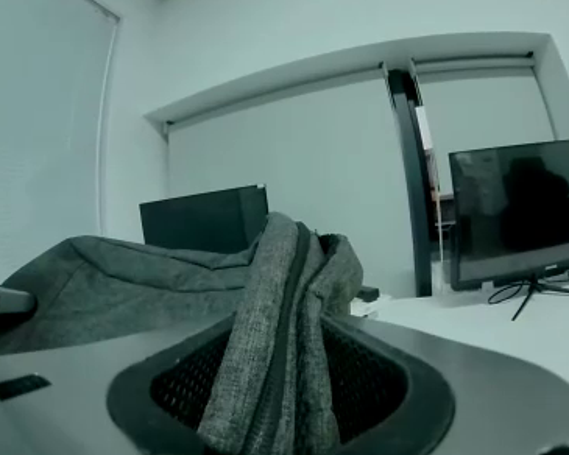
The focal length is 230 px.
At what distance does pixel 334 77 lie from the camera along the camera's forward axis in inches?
37.87

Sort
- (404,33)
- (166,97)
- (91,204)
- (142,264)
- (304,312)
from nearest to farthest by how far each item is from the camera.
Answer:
(304,312)
(142,264)
(404,33)
(91,204)
(166,97)

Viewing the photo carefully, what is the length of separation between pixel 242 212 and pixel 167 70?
1.053m

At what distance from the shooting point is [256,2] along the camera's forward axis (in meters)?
0.907

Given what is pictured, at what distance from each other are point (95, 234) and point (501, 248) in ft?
5.041

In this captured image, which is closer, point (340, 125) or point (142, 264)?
point (142, 264)

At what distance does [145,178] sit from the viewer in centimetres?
118.9

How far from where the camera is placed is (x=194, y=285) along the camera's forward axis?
9.07 inches

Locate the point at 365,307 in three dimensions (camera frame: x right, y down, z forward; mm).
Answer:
(258, 261, 725)

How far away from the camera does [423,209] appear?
0.951 m

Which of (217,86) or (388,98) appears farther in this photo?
(217,86)

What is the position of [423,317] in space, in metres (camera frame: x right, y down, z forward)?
(0.408, 0.273, 0.628)

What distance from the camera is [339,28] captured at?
0.794 metres

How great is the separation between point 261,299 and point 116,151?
132.1 cm

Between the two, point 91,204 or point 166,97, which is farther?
point 166,97

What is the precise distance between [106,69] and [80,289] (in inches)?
52.83

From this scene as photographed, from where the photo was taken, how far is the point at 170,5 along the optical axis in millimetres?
1099

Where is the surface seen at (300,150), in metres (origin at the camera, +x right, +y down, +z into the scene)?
(0.072, -0.354, 1.041)

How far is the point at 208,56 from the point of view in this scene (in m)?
1.006

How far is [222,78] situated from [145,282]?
1.086 meters

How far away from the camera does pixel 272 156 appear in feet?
3.567

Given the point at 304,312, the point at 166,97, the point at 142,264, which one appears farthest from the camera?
the point at 166,97

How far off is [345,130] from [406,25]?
0.531 metres
